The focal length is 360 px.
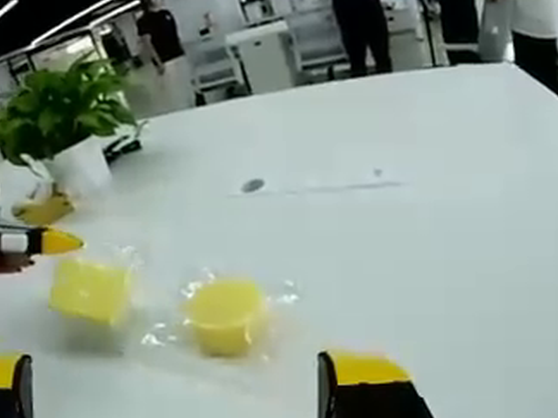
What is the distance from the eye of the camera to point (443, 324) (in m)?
0.309

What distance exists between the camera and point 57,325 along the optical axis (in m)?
0.403

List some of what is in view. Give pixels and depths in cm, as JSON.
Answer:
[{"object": "potted plant", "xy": [61, 110], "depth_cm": 66.0}, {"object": "white table", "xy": [448, 239], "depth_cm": 39.9}, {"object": "square yellow silicone block", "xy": [90, 289], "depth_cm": 36.6}, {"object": "round yellow block", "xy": [224, 313], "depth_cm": 33.4}]

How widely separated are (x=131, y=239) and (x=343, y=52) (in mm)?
2988

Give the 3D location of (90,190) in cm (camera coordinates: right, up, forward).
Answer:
(-43.8, 4.4, 76.9)

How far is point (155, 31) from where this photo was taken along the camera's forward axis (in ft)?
9.190

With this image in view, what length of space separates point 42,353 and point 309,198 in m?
0.430

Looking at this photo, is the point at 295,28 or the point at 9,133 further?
the point at 295,28

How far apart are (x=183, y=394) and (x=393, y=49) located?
3050 millimetres

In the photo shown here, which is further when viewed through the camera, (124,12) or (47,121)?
(124,12)

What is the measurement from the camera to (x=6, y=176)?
1.230 metres

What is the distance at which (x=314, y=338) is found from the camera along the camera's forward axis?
1.096 ft

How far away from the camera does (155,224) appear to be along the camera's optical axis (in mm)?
583

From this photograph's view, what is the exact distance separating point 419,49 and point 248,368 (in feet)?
10.262

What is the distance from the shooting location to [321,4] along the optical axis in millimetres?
2931

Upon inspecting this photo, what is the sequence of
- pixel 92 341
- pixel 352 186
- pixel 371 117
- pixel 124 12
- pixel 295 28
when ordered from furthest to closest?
1. pixel 124 12
2. pixel 295 28
3. pixel 371 117
4. pixel 352 186
5. pixel 92 341

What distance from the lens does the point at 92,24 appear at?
433.2cm

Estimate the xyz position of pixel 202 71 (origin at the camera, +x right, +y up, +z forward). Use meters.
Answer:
(-0.722, 1.394, 3.431)
